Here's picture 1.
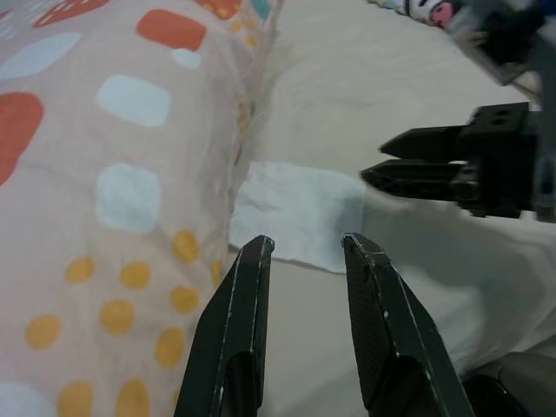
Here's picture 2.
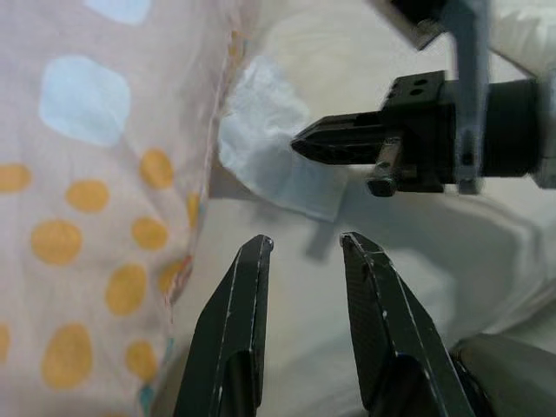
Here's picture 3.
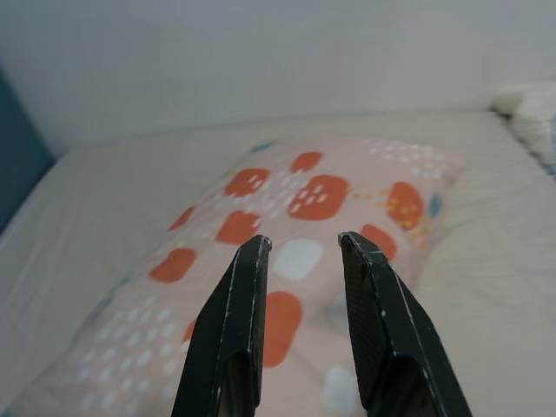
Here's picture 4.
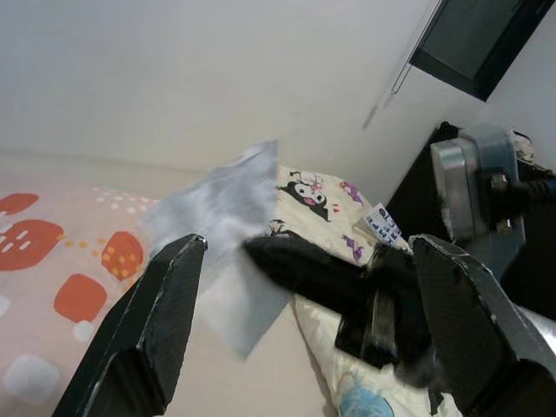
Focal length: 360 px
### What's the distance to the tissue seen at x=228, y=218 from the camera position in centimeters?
19.0 cm.

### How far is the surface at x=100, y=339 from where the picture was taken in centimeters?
6.7 cm.

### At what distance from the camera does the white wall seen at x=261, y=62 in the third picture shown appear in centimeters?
86.4 cm.

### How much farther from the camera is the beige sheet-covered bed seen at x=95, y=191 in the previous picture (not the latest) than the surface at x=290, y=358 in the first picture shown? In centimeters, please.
60.0 cm.

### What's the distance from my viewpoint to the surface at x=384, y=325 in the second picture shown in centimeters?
7.1 cm.

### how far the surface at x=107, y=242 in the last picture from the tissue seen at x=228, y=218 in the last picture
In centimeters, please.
35.4 cm.

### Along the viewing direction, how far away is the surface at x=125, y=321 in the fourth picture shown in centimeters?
7.1 cm.

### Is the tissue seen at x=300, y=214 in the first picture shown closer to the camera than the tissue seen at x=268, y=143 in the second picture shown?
No.

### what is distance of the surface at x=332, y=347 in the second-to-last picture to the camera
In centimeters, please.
35.3 cm.

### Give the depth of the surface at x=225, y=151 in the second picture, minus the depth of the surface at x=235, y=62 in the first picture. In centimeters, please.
-6.1 cm.

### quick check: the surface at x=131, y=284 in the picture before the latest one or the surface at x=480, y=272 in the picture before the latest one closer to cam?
The surface at x=131, y=284 in the picture before the latest one.

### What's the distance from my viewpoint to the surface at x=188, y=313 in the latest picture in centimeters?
9.0 cm.

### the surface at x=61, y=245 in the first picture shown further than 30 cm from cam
No.

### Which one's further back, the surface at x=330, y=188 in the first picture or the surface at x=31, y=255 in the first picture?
The surface at x=330, y=188 in the first picture.

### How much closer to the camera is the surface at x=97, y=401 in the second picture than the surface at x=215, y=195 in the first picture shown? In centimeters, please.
11.9 cm.

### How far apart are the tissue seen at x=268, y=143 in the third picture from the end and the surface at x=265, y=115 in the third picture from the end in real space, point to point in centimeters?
2.4 cm.

